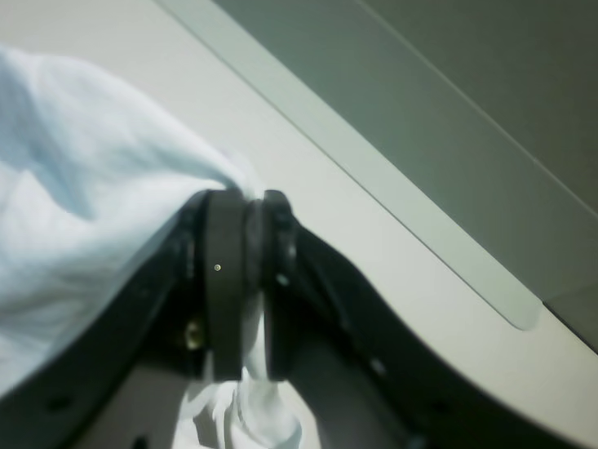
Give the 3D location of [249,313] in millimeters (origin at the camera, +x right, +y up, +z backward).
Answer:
(-11, -19, -95)

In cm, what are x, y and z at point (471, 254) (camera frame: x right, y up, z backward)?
(16.2, -2.9, -43.1)

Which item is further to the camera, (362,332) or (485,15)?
(485,15)

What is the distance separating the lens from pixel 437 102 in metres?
0.372

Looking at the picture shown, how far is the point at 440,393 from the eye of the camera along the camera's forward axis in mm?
60

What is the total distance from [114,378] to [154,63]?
1.088ft

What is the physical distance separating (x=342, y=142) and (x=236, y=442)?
0.876 ft

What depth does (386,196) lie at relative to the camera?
0.410 meters

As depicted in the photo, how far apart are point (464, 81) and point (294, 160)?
0.142m

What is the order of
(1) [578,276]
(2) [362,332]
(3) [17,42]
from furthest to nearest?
(1) [578,276]
(3) [17,42]
(2) [362,332]

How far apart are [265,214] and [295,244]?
1.2 cm

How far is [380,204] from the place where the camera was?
15.92 inches

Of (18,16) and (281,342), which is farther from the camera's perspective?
(18,16)

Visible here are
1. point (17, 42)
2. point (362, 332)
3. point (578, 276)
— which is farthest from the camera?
point (578, 276)

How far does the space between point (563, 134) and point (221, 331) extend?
13.21 inches

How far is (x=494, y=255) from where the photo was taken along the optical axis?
0.439m

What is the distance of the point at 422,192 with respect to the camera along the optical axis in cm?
43.5

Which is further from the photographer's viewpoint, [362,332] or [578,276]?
[578,276]

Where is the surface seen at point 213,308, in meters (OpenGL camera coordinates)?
(-0.018, -0.018, -0.092)

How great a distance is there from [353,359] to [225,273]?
0.036 meters

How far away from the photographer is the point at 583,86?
31.6 centimetres

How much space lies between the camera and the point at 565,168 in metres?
0.355

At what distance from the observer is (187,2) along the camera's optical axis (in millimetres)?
391
